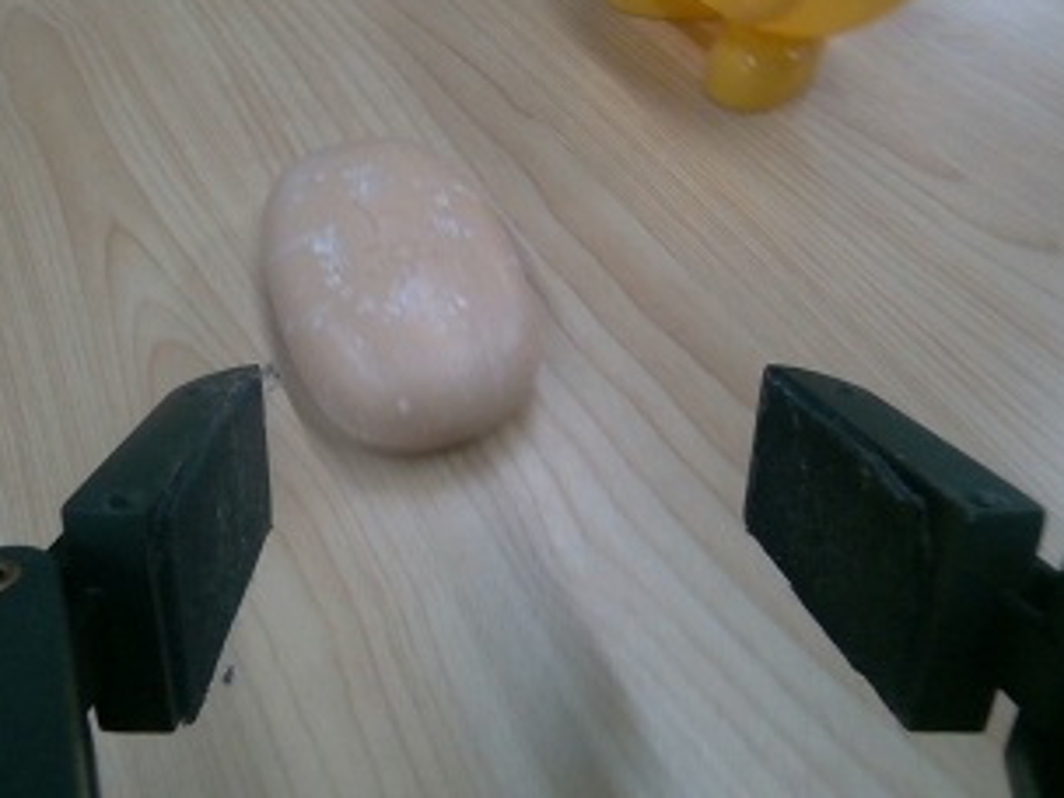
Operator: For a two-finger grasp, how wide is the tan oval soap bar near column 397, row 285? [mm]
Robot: 57 mm
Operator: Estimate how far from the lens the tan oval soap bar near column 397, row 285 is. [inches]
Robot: 6.6 in
